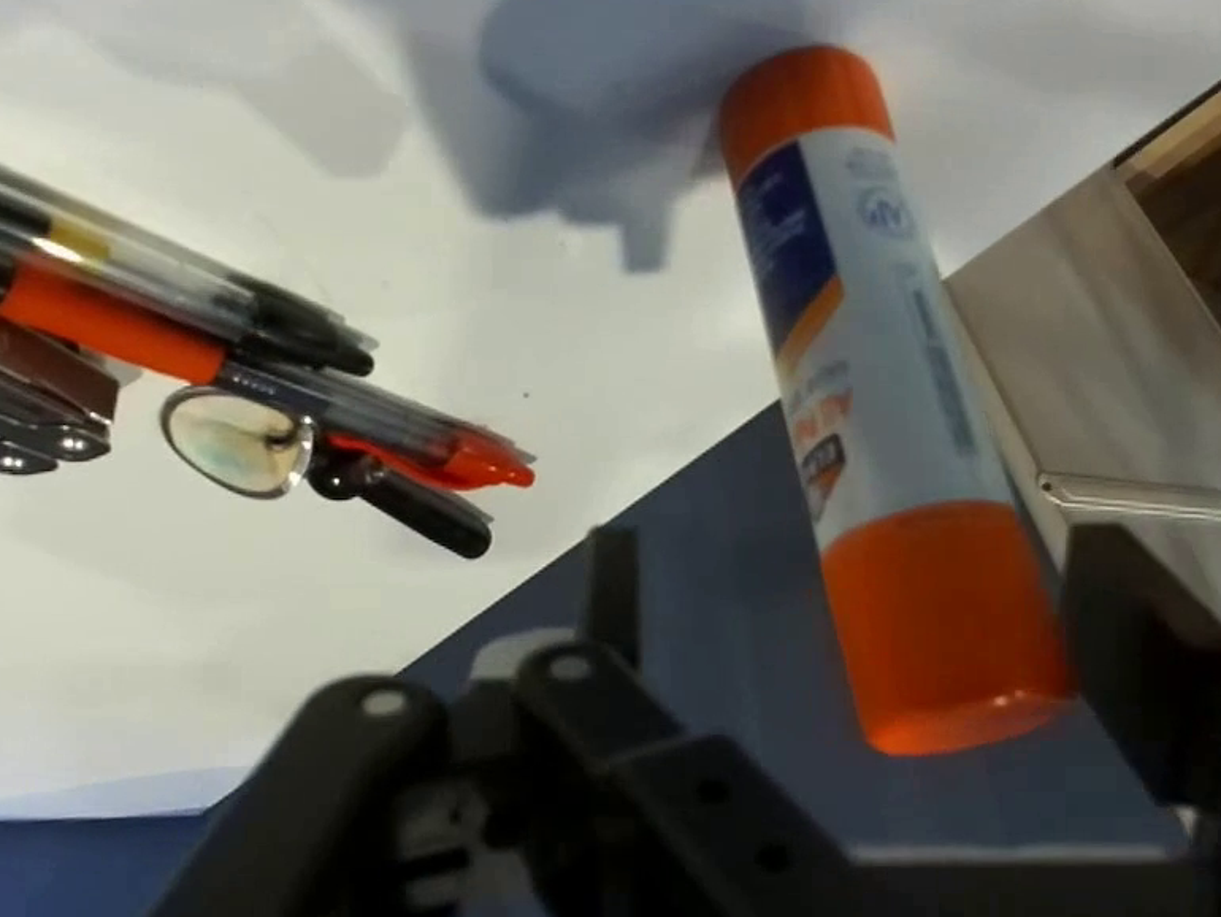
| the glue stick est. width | 27 millimetres |
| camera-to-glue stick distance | 151 millimetres |
